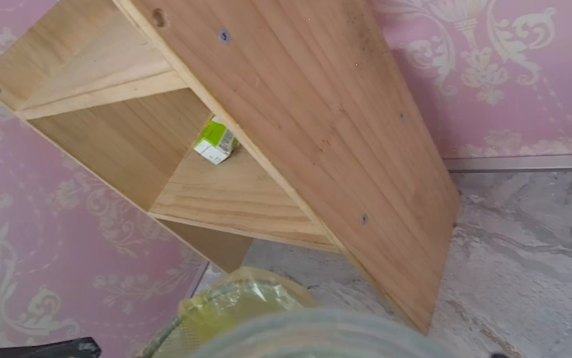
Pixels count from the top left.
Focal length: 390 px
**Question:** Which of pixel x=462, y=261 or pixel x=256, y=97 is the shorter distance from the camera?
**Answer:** pixel x=256, y=97

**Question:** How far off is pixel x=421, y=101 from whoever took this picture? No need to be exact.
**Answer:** 569 mm

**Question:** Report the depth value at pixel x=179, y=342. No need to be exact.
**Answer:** 368 mm

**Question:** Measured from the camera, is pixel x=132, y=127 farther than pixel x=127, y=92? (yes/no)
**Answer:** yes

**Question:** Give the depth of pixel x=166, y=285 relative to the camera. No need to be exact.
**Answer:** 858 mm

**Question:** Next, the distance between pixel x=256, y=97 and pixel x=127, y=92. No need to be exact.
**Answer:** 105 mm

